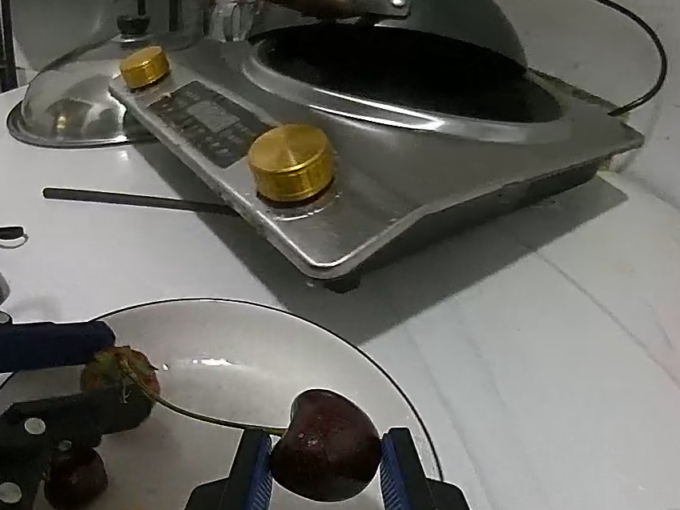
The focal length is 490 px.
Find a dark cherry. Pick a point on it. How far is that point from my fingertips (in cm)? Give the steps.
Where the fingertips would meet: pixel (328, 448), depth ~ 12.9 cm
Dark cherry: pixel (326, 446), depth ~ 11.2 cm
Ahead = object depth - fingertip depth = 11.2 - 12.9 = -1.7 cm
Right of the fingertips ~ -0.1 cm
Down from the fingertips ~ -0.5 cm
Distance = sqrt(ahead**2 + right**2 + down**2) = sqrt((-1.7)**2 + (-0.1)**2 + (-0.5)**2) = 1.8 cm
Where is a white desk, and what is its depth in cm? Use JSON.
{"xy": [533, 350], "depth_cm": 26.9}
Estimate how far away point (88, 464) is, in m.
0.163
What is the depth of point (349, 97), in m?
0.289
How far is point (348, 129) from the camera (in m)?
0.278
